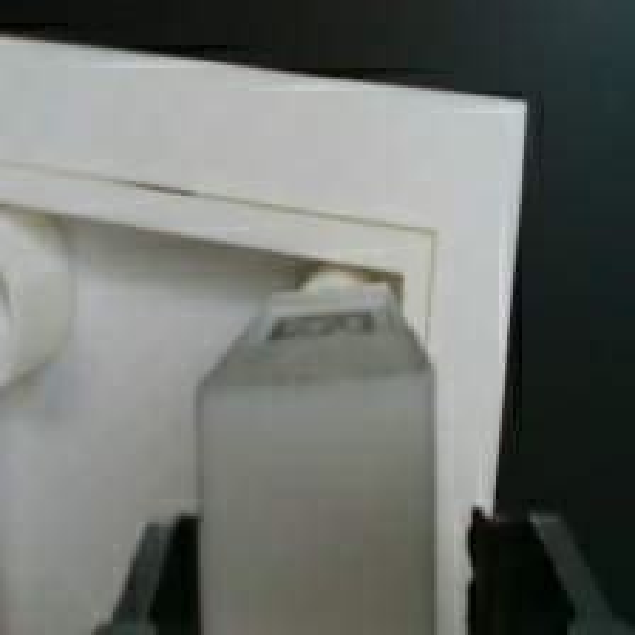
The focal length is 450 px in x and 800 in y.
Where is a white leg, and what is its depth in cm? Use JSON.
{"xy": [321, 454], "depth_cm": 7.0}
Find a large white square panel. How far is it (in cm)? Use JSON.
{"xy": [171, 369], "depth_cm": 16.3}
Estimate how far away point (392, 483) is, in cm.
6.9
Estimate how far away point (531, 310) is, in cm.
14.6
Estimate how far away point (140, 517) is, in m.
0.17
